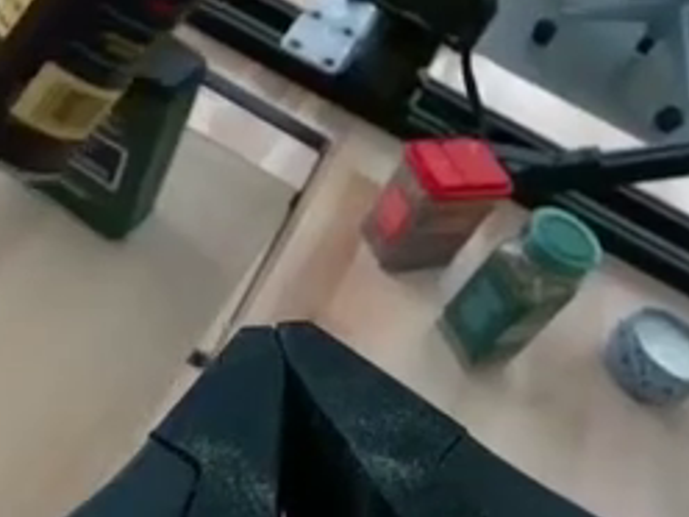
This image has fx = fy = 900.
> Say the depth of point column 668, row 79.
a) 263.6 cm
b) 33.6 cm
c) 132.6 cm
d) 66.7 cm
a) 263.6 cm
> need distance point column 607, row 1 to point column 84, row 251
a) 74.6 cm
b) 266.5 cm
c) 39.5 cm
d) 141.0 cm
b) 266.5 cm
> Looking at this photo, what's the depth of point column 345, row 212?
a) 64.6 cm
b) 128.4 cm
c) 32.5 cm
a) 64.6 cm
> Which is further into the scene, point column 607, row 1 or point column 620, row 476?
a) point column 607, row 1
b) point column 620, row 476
a) point column 607, row 1
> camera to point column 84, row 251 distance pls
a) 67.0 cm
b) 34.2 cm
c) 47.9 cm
b) 34.2 cm
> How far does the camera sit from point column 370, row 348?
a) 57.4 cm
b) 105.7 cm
a) 57.4 cm
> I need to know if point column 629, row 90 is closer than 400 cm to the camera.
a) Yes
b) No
a) Yes
